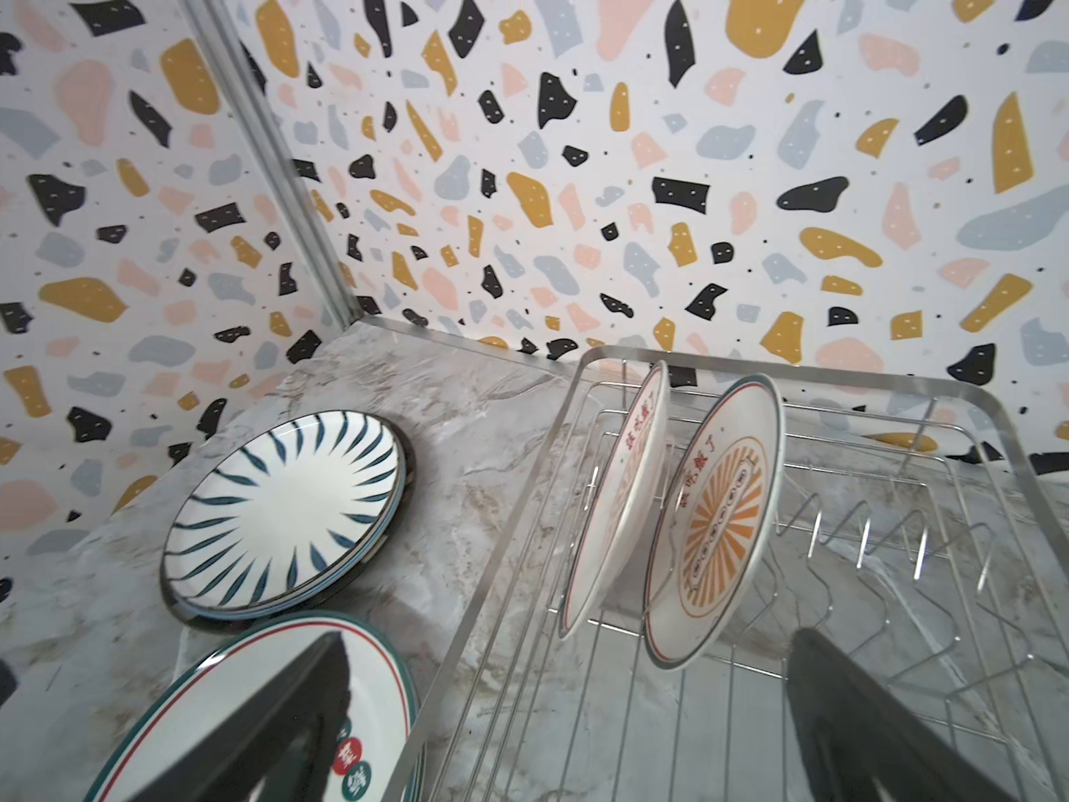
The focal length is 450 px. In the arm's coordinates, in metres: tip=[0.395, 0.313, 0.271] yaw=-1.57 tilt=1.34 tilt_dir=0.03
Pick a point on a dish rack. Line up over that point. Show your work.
Dish rack: at (537, 736)
Where the gripper would land: below the image
Gap right in the image ≈ -0.046 m
Gap up in the image ≈ 0.053 m
Image right, in the arm's axes = (cos(yaw), sin(yaw)) = (cos(-1.57), sin(-1.57)) = (0.001, -1.000)
Image up, in the arm's axes = (-sin(yaw), cos(yaw)) = (1.000, 0.001)
Move = gap right × image right + gap up × image up = -0.046 × (0.001, -1.000) + 0.053 × (1.000, 0.001) = (0.053, 0.046) m
Goal = tip + move = (0.395, 0.313) + (0.053, 0.046) = (0.448, 0.359) m
Length of the move = √(0.053² + 0.046²) = 0.070 m
Lined up to begin with (within 0.02 m)? 0.070 ≥ 0.02, so no
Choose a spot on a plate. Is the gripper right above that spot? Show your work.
Plate: at (724, 488)
Where the gripper would land: below the image
Gap right in the image ≈ 0.093 m
Gap up in the image ≈ 0.158 m
Image right, in the arm's axes = (cos(yaw), sin(yaw)) = (cos(-1.57), sin(-1.57)) = (0.001, -1.000)
Image up, in the arm's axes = (-sin(yaw), cos(yaw)) = (1.000, 0.001)
Move = gap right × image right + gap up × image up = 0.093 × (0.001, -1.000) + 0.158 × (1.000, 0.001) = (0.158, -0.093) m
Goal = tip + move = (0.395, 0.313) + (0.158, -0.093) = (0.553, 0.220) m
Length of the move = √(0.158² + (-0.093)²) = 0.183 m
Lined up (within 0.02 m)? 0.183 ≥ 0.02, so no
